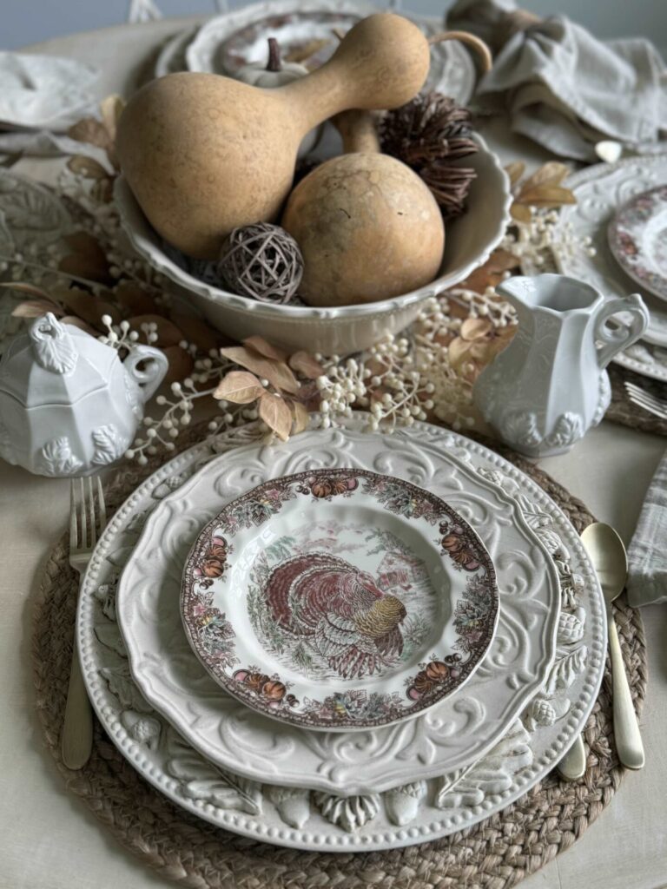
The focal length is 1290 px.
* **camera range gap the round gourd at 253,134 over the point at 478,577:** 123 mm
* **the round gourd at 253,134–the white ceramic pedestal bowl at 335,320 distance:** 150 mm
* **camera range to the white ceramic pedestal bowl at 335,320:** 930 mm
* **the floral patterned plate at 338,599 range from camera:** 825 mm
